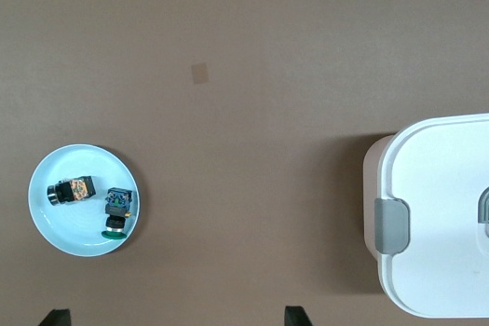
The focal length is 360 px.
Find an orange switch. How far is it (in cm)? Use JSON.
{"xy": [70, 191], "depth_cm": 57.0}
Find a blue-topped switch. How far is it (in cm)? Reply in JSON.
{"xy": [117, 209], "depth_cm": 56.5}
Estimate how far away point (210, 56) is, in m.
0.550
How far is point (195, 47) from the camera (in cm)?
55.0
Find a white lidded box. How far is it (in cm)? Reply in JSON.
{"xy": [451, 212], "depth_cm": 40.4}
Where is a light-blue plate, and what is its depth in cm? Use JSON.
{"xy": [60, 229], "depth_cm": 60.4}
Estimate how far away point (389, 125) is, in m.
0.543
